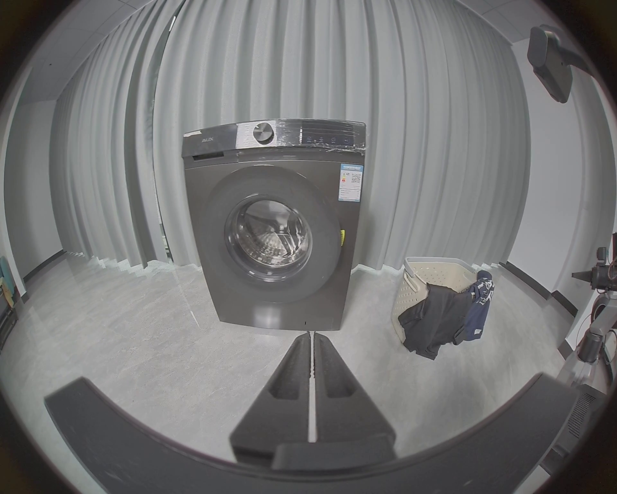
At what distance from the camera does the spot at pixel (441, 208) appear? 1092mm, roughly.
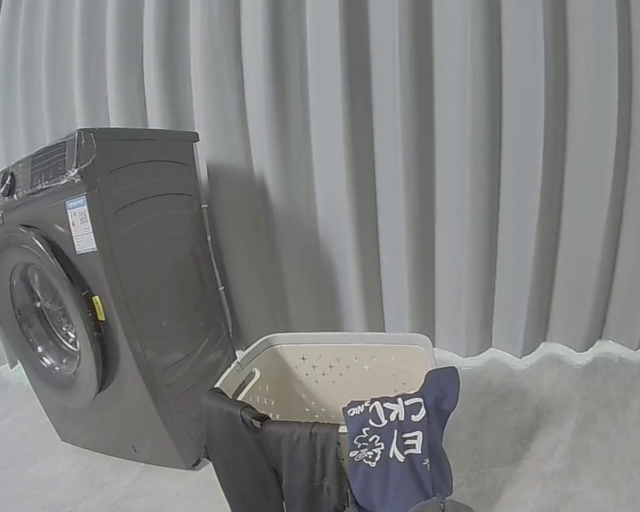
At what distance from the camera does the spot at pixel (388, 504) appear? 429mm, roughly.
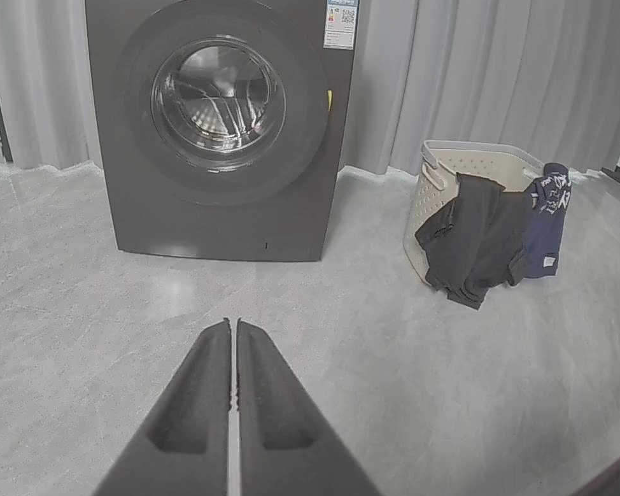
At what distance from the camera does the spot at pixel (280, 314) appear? 849mm, roughly.
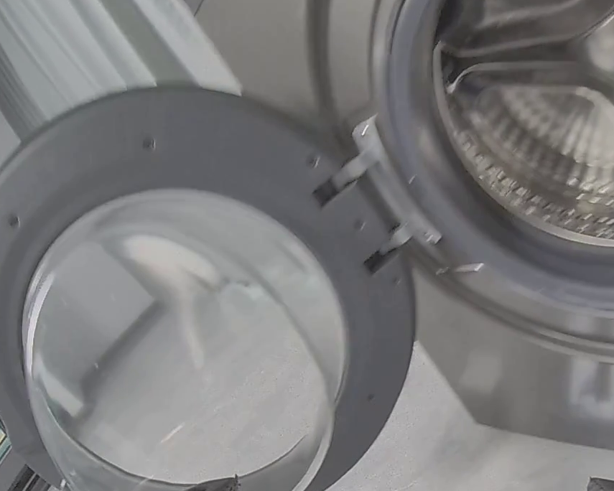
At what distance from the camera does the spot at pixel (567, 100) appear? 419mm, roughly.
